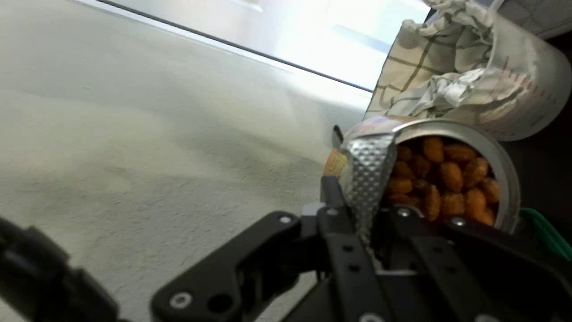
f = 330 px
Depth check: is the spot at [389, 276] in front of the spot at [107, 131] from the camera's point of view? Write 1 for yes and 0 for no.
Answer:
1
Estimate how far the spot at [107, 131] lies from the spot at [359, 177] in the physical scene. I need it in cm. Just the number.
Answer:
31.4
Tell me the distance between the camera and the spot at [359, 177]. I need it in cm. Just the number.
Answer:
14.3
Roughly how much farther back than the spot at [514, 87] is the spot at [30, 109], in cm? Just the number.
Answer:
5.5
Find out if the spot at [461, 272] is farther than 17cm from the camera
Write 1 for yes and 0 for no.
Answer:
0
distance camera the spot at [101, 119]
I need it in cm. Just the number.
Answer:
37.3
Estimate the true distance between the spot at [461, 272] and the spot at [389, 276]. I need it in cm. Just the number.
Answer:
1.9
